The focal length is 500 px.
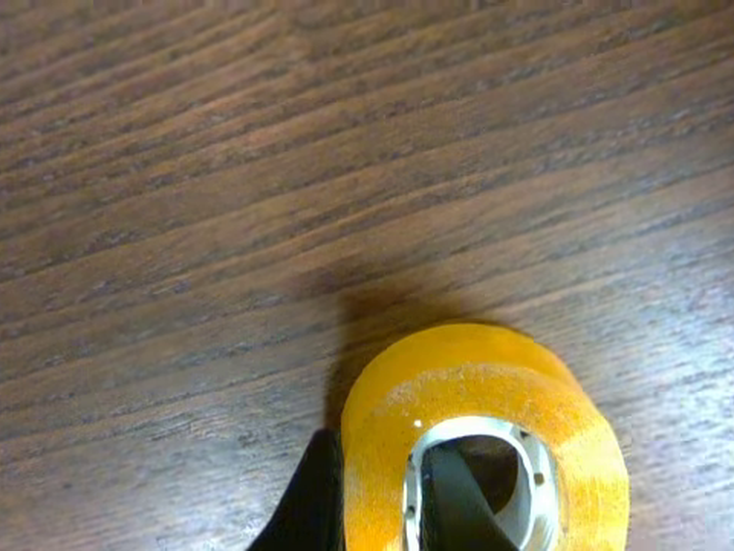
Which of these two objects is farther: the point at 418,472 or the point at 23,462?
the point at 23,462

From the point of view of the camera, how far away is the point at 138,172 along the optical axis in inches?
3.46

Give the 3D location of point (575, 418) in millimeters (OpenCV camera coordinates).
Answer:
(35, 24, 81)

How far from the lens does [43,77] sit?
0.08 meters

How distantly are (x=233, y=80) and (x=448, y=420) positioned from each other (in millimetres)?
67

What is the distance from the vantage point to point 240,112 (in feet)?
0.28

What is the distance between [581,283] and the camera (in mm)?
91

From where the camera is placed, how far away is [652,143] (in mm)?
84

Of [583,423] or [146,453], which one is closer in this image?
[583,423]

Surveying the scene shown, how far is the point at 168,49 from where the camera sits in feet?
0.27

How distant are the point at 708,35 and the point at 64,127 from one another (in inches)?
4.30

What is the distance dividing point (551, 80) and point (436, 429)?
6.1 cm

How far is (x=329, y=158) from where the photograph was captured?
0.09 meters

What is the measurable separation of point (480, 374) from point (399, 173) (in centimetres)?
3.7

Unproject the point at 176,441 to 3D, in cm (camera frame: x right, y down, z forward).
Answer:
(-3.8, 3.4, 10.2)

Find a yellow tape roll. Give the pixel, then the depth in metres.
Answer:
(487, 381), 0.080 metres

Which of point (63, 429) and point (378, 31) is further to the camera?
point (63, 429)

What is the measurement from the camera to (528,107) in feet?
0.27
